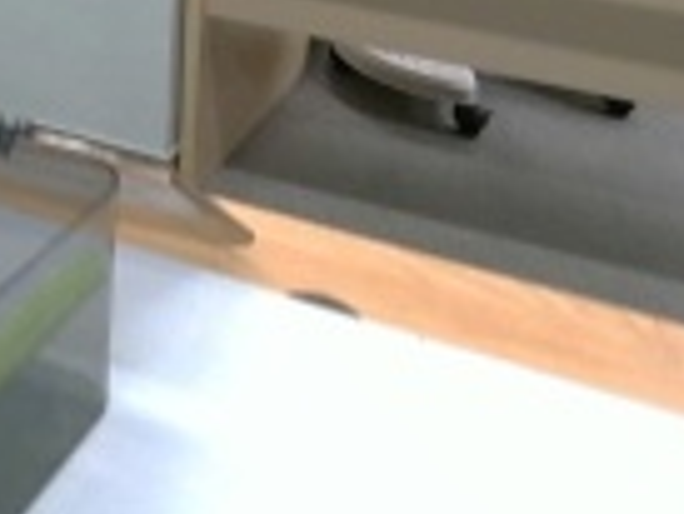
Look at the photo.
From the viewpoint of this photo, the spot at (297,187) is 183.2 centimeters away.
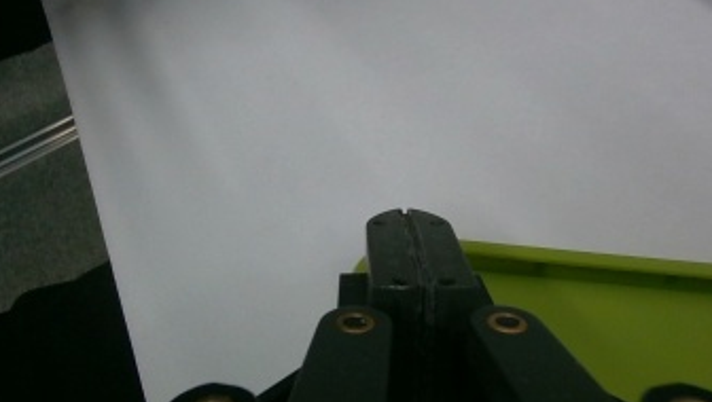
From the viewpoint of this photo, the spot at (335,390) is 5.5 centimeters away.
